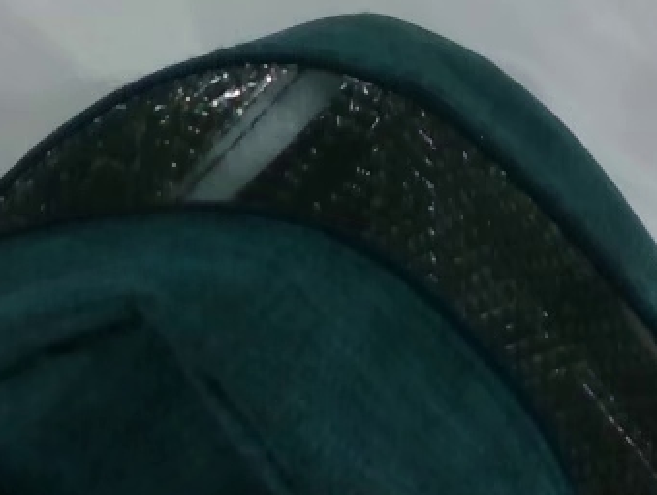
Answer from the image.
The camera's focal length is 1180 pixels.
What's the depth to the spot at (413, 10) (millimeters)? 551 millimeters or so.
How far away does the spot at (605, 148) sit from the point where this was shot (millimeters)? Estimated at 593 millimeters.
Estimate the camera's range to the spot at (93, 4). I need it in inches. Maybe 17.1 inches.
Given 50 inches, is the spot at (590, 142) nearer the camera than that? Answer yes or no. yes
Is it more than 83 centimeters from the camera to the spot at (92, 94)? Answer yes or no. no
